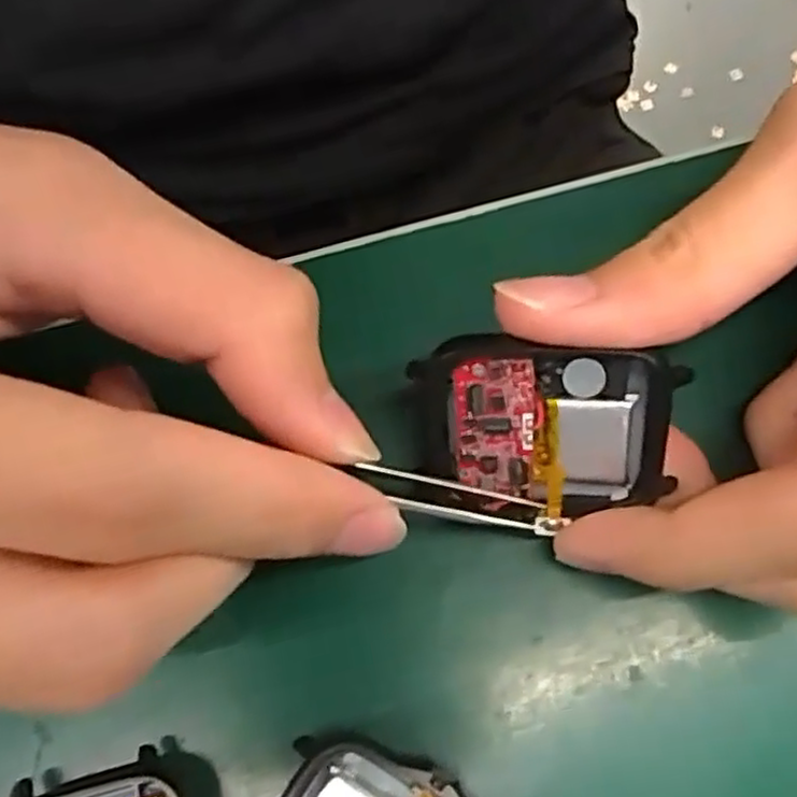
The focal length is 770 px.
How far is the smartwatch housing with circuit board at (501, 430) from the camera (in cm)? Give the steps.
Edge pixels: (412, 401), (669, 436)
Physical size ≈ 4.9 cm
Apparent size = √((669 - 412)² + (436 - 401)²) = 259 px
Distance from the camera = focal length × physical size / apparent size = 770 × 4.9 / 259 = 14.6 cm
